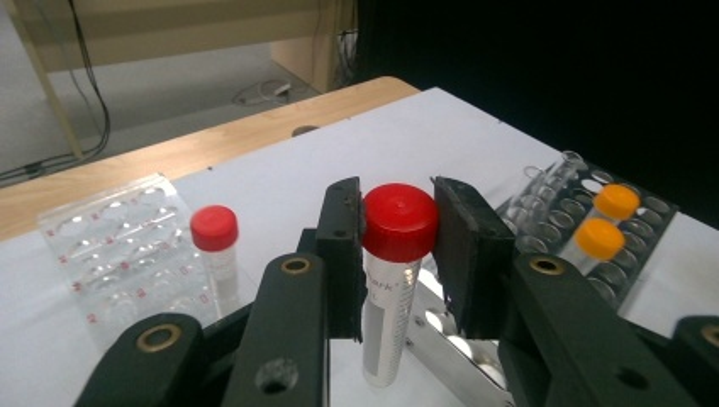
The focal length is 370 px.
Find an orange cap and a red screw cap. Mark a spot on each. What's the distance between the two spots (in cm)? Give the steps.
Orange cap: pixel (597, 234), depth: about 19.0 cm
Red screw cap: pixel (401, 207), depth: about 9.7 cm
Gap across the image: about 11.4 cm
Depth gap = 19.0 - 9.7 = 9.3 cm
Straight-line distance = sqrt(gap across the image^2 + depth gap^2) = sqrt(11.4^2 + 9.3^2) = 14.7 cm
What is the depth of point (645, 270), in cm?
35.6
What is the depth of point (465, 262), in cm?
7.9
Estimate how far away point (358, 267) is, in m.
0.08
